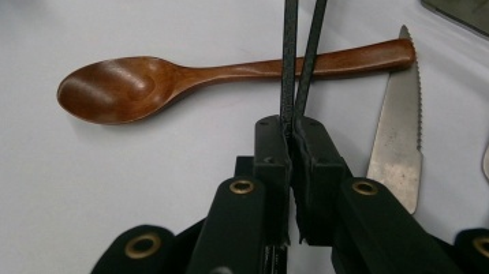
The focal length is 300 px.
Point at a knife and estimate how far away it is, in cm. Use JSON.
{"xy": [396, 132], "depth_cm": 13.0}
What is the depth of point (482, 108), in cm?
12.9
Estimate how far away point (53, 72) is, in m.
0.192
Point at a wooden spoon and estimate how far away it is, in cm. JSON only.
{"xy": [174, 79], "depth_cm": 15.5}
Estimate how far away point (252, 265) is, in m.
0.047
